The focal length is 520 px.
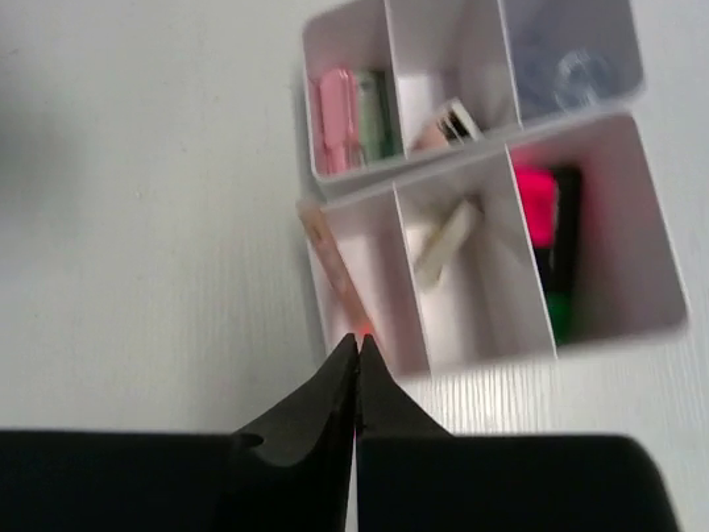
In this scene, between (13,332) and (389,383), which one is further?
(13,332)

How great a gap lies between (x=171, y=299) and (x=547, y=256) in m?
0.23

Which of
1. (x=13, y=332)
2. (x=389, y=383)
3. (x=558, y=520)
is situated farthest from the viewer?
(x=13, y=332)

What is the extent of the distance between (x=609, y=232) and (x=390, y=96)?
0.532 ft

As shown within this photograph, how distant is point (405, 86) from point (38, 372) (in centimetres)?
30.4

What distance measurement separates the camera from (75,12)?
37.9 centimetres

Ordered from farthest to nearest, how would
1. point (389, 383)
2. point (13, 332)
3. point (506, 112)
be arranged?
point (13, 332)
point (506, 112)
point (389, 383)

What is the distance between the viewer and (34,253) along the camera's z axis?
0.35m

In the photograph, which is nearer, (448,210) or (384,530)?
(384,530)

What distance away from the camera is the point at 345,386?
4.12 inches

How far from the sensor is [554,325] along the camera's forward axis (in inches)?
11.14

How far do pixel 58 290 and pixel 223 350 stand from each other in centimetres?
11.8

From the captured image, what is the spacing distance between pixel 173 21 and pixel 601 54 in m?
0.29

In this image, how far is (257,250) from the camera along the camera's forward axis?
0.34m

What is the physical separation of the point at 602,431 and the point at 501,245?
14.6 centimetres

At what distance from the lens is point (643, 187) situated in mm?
204

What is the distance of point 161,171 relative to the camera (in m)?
0.35

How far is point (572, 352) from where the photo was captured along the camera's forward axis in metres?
0.22

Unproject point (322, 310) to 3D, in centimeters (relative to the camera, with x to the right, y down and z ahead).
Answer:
(-1.8, 2.5, 29.0)

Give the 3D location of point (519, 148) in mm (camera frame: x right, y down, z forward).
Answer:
(74, -52, 229)

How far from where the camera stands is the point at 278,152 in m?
0.35

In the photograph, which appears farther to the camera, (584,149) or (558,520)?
(584,149)

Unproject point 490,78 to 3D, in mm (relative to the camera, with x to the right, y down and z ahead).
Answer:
(70, -96, 263)
